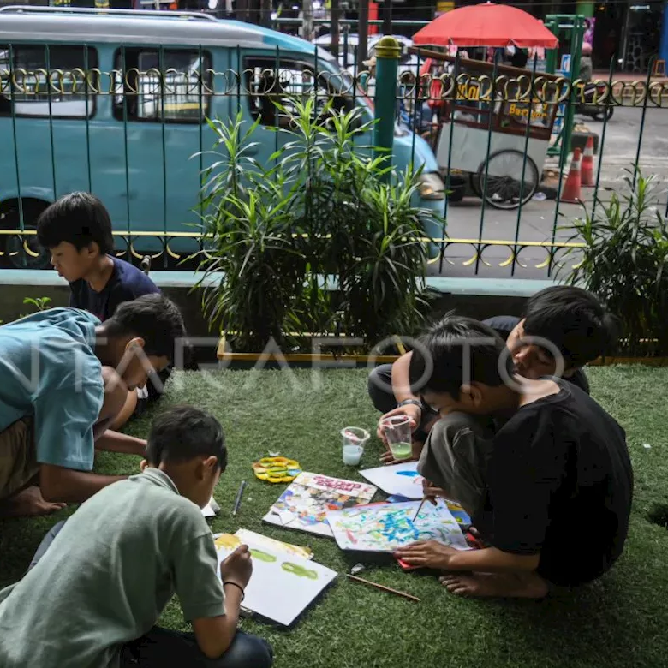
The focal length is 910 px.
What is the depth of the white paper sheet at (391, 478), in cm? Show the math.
Edge pixels: (358, 472), (417, 464)
True span across the line of sight ≈ 21.2 cm
Span in pixels = √((417 - 358)² + (472 - 464)²) = 60 px
Depth = focal length · true span / span in pixels = 910 · 21.2 / 60 = 321.5 cm
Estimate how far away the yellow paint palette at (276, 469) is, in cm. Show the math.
Edge pixels: (252, 469), (302, 469)
True span across the line of sight ≈ 18.0 cm
Span in pixels = 302 - 252 = 50 px
Depth = focal length · true span / span in pixels = 910 · 18.0 / 50 = 327.6 cm
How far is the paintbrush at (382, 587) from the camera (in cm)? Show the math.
Edge pixels: (347, 572), (420, 600)
True span across the line of sight ≈ 22.5 cm
Span in pixels = √((420 - 347)² + (600 - 572)²) = 78 px
Depth = focal length · true span / span in pixels = 910 · 22.5 / 78 = 262.5 cm
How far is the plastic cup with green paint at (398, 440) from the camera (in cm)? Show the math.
Edge pixels: (397, 415), (397, 461)
True span across the line of sight ≈ 16.7 cm
Span in pixels = 461 - 415 = 46 px
Depth = focal length · true span / span in pixels = 910 · 16.7 / 46 = 330.4 cm
